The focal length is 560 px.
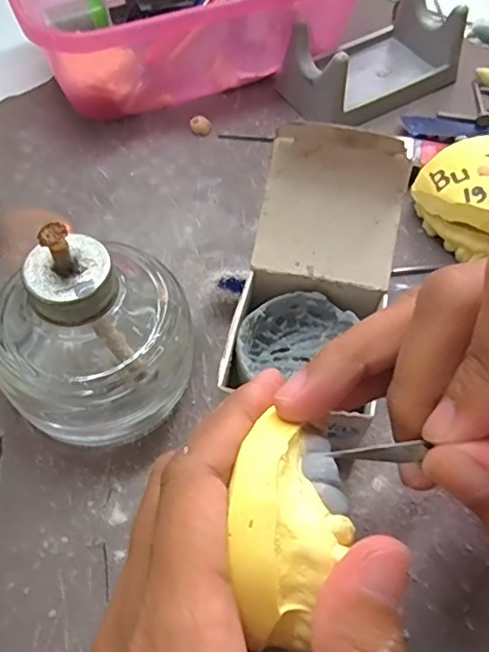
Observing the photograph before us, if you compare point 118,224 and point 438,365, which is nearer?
point 438,365

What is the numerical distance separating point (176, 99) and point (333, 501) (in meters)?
0.26

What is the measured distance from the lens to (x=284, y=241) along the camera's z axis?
0.724ft

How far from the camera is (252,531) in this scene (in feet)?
0.43

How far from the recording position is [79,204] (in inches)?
11.20

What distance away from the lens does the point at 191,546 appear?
0.12 m

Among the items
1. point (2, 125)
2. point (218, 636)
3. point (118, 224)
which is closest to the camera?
point (218, 636)

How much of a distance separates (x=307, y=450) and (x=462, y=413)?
0.137 ft

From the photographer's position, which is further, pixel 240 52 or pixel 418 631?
pixel 240 52

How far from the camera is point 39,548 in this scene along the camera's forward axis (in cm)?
19.6

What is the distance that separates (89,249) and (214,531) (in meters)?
0.10

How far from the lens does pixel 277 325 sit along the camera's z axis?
233 millimetres

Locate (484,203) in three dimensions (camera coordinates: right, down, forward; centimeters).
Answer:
(10.3, -5.3, 24.8)

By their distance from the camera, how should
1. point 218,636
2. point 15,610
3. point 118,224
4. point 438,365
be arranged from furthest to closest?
point 118,224, point 15,610, point 438,365, point 218,636

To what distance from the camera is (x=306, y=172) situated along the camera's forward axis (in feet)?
0.72

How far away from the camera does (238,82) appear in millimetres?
331

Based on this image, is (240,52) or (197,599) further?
(240,52)

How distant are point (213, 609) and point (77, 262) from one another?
112mm

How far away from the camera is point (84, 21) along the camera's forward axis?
323 millimetres

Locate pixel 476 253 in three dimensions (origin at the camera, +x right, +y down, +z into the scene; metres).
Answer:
(0.105, -0.033, 0.261)

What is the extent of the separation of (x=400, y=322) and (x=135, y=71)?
232 mm

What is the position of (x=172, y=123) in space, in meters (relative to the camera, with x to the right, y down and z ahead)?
(-0.041, -0.115, 0.318)

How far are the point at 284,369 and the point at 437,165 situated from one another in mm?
126
